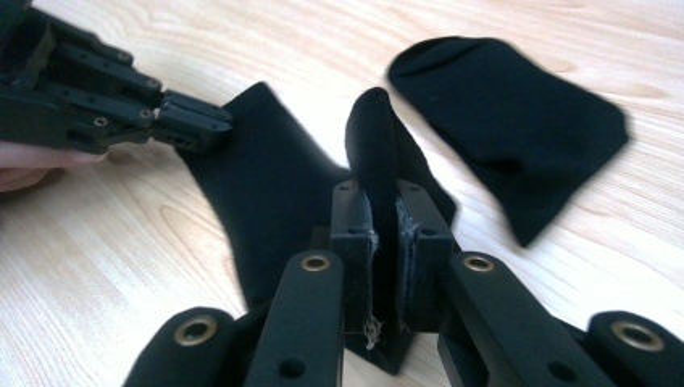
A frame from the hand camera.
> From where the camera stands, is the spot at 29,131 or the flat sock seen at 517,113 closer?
spot at 29,131
